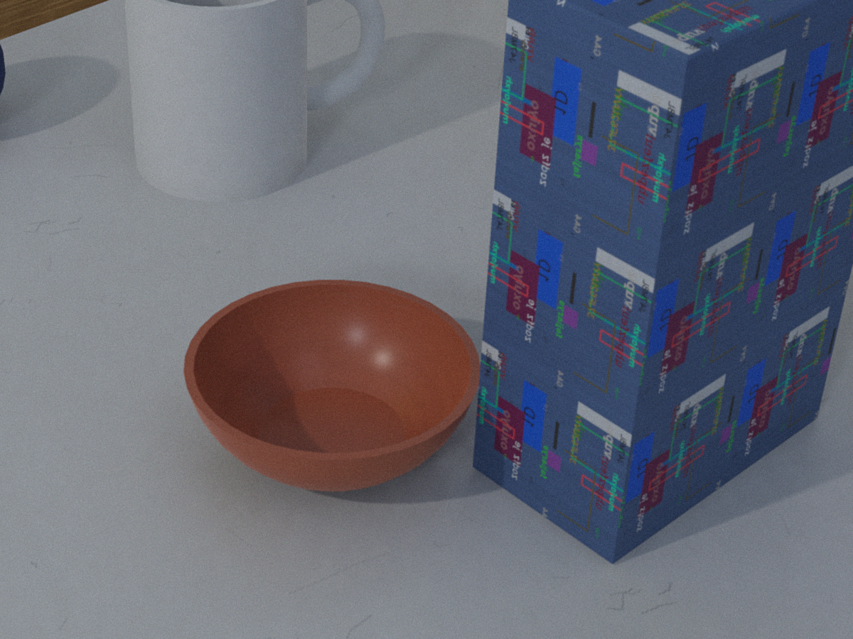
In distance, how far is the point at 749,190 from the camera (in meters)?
0.45

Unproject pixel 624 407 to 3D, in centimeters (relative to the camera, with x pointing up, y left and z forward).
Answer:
(-2.4, -5.5, 46.1)

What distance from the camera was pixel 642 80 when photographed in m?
0.41

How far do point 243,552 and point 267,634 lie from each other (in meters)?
0.03

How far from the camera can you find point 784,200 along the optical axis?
1.523 ft

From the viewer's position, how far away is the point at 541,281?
46.6cm

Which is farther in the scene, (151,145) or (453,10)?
(453,10)

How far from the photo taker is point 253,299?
54.0cm

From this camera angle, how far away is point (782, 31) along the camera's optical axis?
0.42 meters

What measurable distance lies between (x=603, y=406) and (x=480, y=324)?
128 millimetres

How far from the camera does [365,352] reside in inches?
21.73

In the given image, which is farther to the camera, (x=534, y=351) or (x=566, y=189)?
(x=534, y=351)

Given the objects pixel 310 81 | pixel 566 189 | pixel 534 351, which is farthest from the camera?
pixel 310 81

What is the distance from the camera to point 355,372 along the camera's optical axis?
0.55m

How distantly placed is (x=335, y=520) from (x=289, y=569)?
0.03 meters

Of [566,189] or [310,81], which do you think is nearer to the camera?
[566,189]

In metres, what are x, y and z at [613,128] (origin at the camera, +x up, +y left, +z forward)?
(0.048, -0.048, 0.422)

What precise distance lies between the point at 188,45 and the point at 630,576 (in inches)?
10.18

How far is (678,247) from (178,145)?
0.26m

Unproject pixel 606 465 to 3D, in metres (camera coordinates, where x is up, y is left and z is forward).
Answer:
(-0.042, -0.052, 0.476)

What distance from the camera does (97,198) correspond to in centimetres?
64.6

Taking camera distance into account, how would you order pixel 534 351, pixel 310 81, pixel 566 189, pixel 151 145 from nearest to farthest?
pixel 566 189 → pixel 534 351 → pixel 151 145 → pixel 310 81
